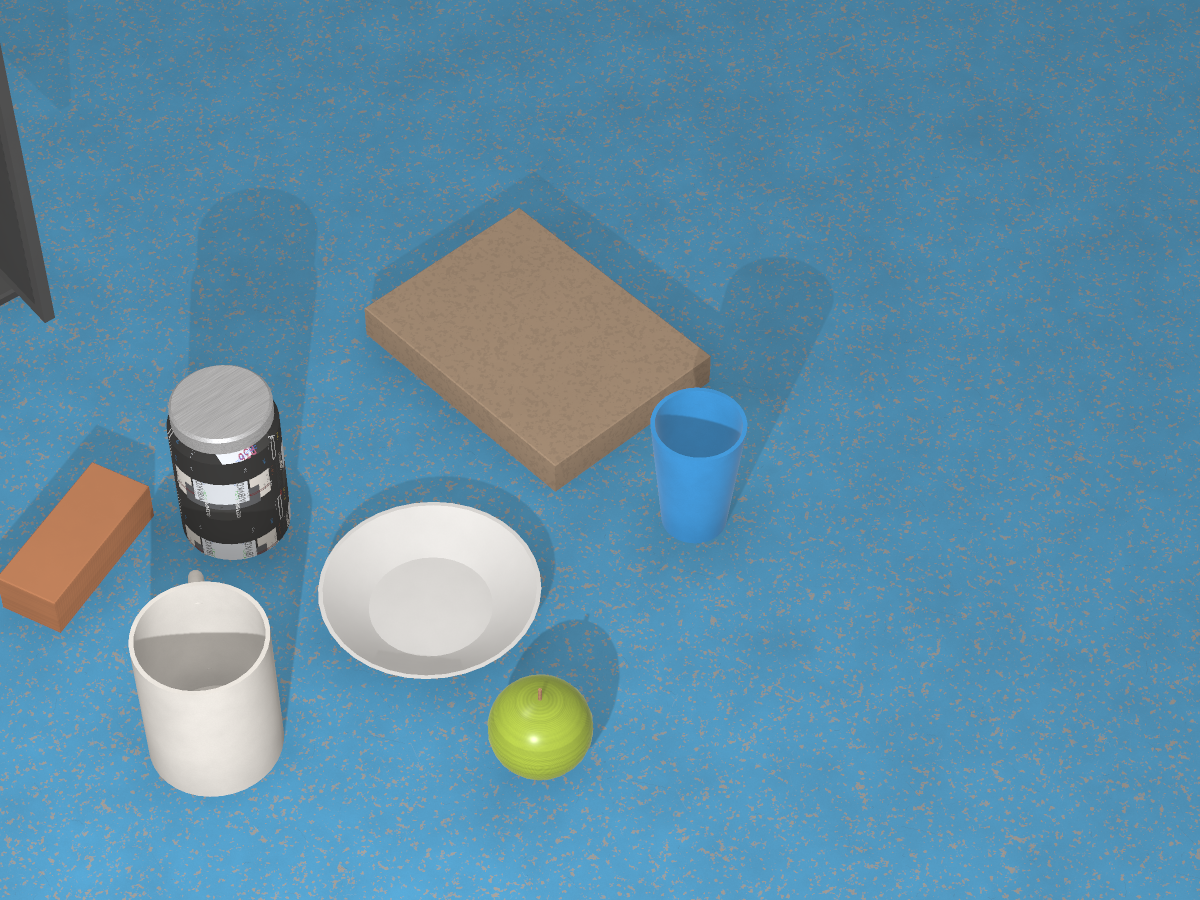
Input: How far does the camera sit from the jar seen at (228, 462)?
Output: The jar seen at (228, 462) has a depth from the camera of 1.90 meters.
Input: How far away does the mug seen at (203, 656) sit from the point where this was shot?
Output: From the look of it, the mug seen at (203, 656) is 1.89 meters from the camera.
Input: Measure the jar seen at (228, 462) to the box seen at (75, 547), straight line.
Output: The Euclidean distance from the jar seen at (228, 462) to the box seen at (75, 547) measures 0.13 meters.
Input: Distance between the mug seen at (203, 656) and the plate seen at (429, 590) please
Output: The real-world distance between the mug seen at (203, 656) and the plate seen at (429, 590) is approximately 0.17 meters.
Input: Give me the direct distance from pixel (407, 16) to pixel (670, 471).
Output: The actual distance between pixel (407, 16) and pixel (670, 471) is close to 0.59 meters.
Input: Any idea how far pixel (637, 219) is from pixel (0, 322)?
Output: The real-world distance between pixel (637, 219) and pixel (0, 322) is approximately 0.48 meters.
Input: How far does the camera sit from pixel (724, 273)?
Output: In camera coordinates, pixel (724, 273) has a depth of 2.17 meters.
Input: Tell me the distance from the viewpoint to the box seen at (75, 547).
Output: The box seen at (75, 547) appears at a camera distance of 1.95 meters.
